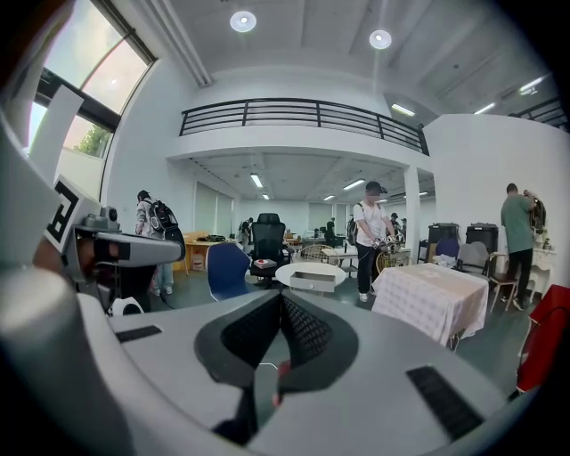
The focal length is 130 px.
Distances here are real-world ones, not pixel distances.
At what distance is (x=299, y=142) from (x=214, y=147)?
155.5 centimetres

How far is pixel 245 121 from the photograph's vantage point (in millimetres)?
2271

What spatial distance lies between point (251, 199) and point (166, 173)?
144.67 inches

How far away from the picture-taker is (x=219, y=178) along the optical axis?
4547 millimetres

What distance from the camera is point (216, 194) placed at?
4883 millimetres

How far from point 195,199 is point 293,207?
3759 mm

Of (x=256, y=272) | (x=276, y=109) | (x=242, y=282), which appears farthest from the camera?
(x=276, y=109)

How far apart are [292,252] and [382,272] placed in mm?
1038

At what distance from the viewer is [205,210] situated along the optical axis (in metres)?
4.143

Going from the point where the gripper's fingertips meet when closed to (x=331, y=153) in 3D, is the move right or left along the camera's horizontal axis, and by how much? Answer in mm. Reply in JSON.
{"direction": "right", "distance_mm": 891}

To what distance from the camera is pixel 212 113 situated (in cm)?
223.9

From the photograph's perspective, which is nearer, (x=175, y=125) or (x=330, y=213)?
(x=175, y=125)

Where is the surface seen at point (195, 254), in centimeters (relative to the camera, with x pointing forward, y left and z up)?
(289.4, 215.6, -66.5)

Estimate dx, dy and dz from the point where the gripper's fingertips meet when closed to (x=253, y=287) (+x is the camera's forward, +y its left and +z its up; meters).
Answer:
(1.067, 0.281, -0.507)

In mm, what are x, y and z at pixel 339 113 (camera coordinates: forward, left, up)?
(2276, -1191, 2443)

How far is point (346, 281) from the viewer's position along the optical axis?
7.689ft

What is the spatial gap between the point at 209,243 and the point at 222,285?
8.205ft

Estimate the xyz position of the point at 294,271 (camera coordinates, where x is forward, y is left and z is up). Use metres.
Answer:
(1.023, -0.077, -0.347)

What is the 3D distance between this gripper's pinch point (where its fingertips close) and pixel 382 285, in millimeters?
1155

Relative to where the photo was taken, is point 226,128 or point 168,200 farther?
point 168,200

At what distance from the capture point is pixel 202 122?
226.4cm

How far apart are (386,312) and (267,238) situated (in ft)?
5.434

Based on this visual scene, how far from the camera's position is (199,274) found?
2471 mm

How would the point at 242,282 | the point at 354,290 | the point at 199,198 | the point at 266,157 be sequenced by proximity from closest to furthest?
the point at 242,282
the point at 354,290
the point at 266,157
the point at 199,198

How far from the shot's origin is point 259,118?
2280mm

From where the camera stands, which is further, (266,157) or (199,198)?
(199,198)

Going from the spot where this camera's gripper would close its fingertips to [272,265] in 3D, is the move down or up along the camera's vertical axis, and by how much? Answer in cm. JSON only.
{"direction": "down", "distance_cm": 44.2}
